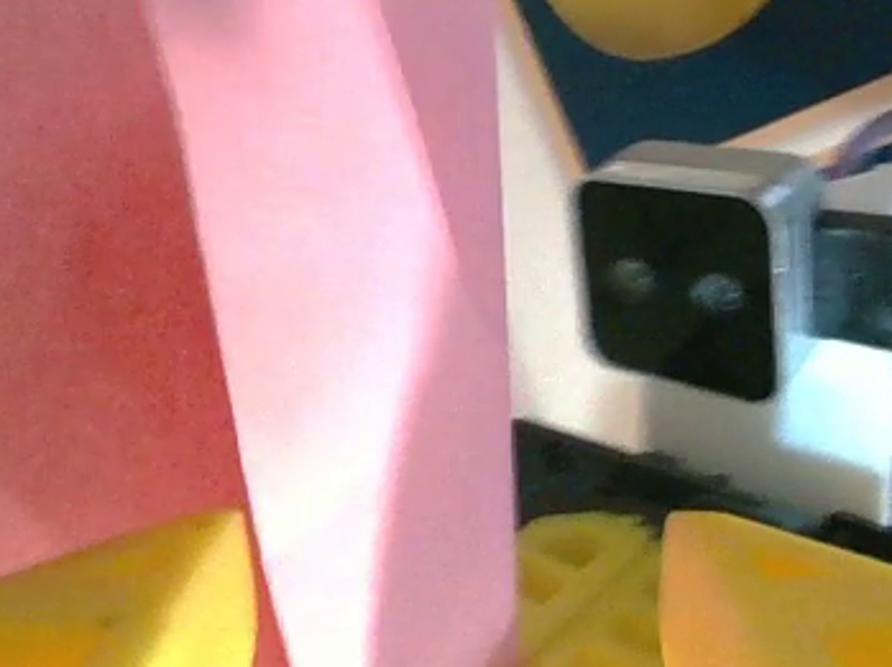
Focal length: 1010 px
Prompt: Work out how far the gripper fingertips are from the pink paper @ (x=359, y=351).
A: 1.3 cm B: 2.4 cm
Response: B

